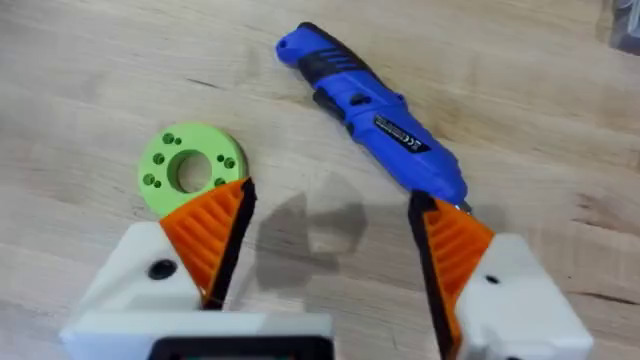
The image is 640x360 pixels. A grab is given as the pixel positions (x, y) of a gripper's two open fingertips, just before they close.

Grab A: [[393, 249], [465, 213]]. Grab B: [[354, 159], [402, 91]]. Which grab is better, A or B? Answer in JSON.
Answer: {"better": "B", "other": "slips"}

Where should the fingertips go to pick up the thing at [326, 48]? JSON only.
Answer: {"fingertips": [[337, 144], [405, 90]]}

